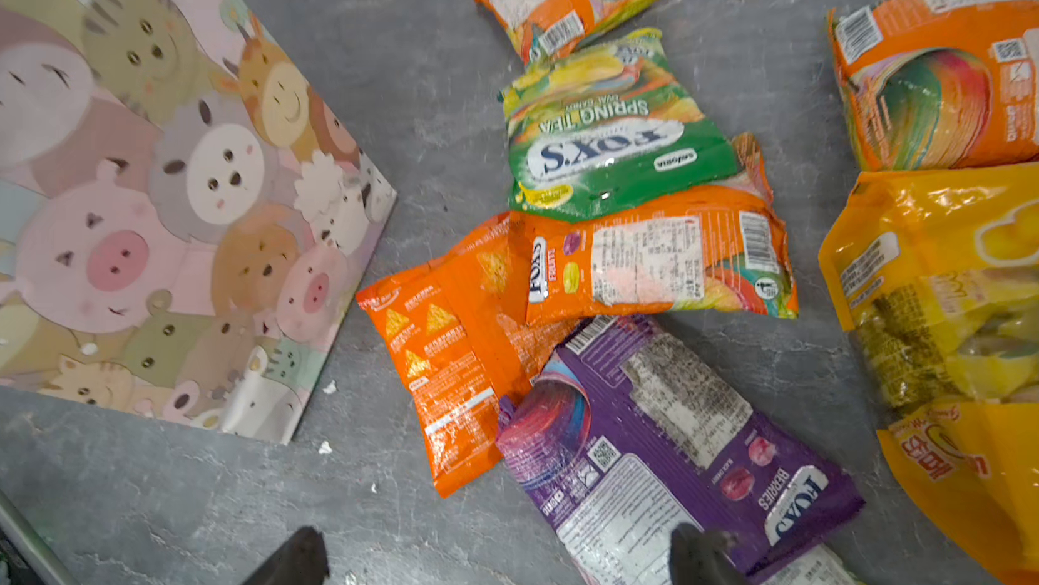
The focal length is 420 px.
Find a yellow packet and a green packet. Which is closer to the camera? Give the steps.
Yellow packet: at (949, 288), depth ≈ 17.2 cm
Green packet: at (609, 144), depth ≈ 27.0 cm
Compare the depths: 17.2 < 27.0
Closer: yellow packet
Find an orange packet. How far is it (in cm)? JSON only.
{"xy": [448, 365], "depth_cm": 26.3}
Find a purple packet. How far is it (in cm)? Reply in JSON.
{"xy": [655, 438], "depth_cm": 20.7}
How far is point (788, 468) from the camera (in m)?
0.206
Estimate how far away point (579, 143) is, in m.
0.271
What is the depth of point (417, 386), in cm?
26.3
